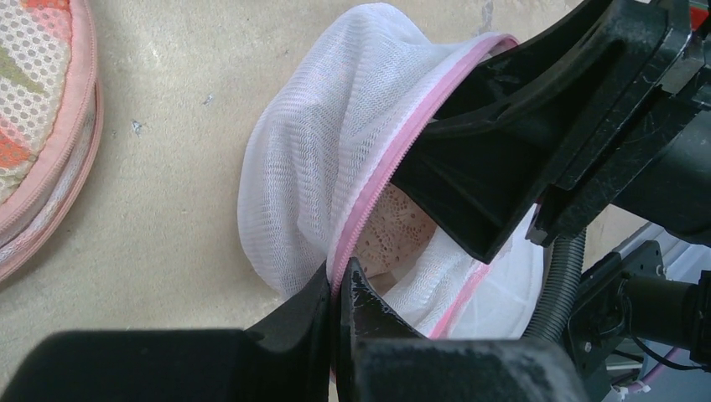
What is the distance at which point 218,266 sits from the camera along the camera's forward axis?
7.66 inches

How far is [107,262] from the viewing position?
0.17 metres

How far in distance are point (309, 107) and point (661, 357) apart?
454 millimetres

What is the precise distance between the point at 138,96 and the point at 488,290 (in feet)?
0.88

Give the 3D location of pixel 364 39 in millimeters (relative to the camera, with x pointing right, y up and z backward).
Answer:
(1, 68, -149)

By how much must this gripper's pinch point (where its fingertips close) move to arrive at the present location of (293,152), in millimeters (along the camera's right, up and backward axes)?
(-21, 46, -2)

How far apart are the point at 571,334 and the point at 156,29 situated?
400 millimetres

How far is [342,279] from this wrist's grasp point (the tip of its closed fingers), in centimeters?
3.2

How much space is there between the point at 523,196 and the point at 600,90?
47mm

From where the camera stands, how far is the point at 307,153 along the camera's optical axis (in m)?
0.15

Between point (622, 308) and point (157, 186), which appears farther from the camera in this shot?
point (622, 308)

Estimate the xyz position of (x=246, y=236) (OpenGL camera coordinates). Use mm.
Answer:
(-57, -16, -179)

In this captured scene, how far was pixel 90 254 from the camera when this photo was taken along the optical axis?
6.56 inches

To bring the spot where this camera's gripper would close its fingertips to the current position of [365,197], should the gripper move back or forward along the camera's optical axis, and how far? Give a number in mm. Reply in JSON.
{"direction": "back", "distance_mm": 36}

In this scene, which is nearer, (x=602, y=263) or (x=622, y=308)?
(x=622, y=308)

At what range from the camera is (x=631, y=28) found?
0.08 meters

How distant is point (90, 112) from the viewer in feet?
0.48

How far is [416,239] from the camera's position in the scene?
221 mm

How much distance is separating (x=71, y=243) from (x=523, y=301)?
0.31 m

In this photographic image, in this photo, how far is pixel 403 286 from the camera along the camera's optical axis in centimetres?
19.4

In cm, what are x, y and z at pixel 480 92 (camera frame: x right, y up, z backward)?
(5.2, 4.9, -15.8)

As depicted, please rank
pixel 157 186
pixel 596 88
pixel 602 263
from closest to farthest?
pixel 596 88 < pixel 157 186 < pixel 602 263

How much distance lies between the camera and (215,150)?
0.19 m

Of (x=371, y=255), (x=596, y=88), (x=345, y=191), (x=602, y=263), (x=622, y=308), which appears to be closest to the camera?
(x=596, y=88)

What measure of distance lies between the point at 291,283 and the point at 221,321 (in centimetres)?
6.4

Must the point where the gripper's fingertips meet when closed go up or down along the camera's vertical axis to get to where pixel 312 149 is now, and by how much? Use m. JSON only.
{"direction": "up", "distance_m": 0.047}

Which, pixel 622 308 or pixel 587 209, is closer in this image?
pixel 587 209
